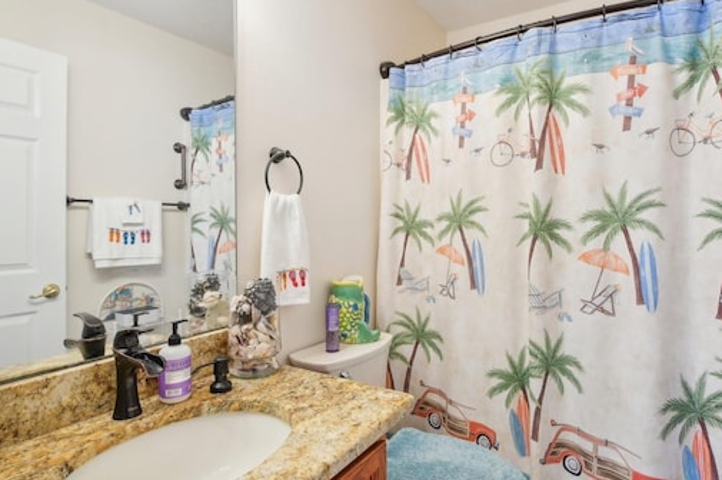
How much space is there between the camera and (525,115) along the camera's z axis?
1.44 m

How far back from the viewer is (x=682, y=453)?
1.19m

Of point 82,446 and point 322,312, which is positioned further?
point 322,312

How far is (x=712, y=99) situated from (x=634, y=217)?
1.43 feet

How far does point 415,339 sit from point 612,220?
0.96 metres

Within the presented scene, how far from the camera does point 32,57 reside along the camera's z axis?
847 millimetres

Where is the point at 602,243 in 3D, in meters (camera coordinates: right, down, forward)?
(0.87, 0.01, 1.29)

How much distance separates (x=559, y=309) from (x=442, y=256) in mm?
518

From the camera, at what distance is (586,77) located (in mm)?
1307

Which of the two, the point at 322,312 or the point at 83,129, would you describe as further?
the point at 322,312

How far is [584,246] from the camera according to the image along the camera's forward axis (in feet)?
4.36

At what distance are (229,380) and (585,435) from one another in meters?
1.25

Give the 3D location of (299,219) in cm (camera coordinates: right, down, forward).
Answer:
(-21, -7, 132)

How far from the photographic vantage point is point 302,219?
52.5 inches

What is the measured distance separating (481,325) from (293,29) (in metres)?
1.37

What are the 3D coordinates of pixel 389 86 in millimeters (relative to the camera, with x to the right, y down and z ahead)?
(143, -732, 1776)

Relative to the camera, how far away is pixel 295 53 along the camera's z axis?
4.58 ft

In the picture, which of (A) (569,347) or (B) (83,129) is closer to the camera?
(B) (83,129)

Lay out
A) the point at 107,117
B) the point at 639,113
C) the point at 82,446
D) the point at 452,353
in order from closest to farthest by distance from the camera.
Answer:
the point at 82,446
the point at 107,117
the point at 639,113
the point at 452,353

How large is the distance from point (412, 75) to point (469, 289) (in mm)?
1021

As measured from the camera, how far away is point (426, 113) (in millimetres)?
1701

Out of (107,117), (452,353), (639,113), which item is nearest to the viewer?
(107,117)

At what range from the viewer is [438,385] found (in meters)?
1.70
